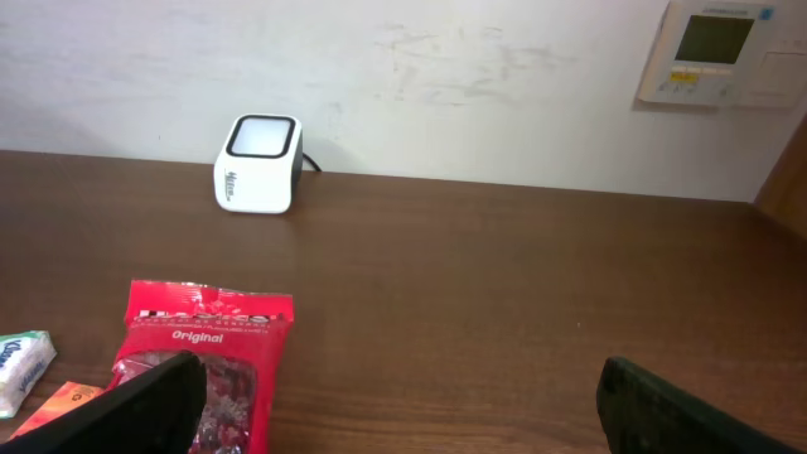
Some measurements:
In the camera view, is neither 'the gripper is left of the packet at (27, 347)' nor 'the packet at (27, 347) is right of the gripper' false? No.
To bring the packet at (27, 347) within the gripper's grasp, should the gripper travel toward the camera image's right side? No.
